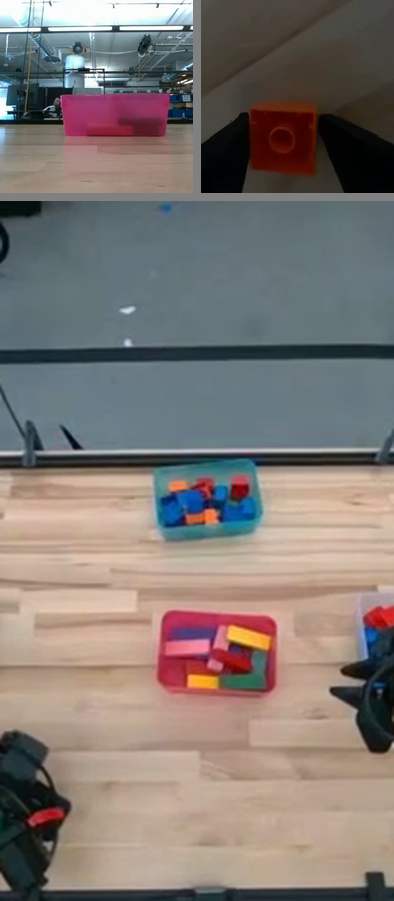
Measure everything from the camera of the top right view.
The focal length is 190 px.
### Work out how far the gripper fingertips are from the small orange brick seen at [282, 136].
2.5cm

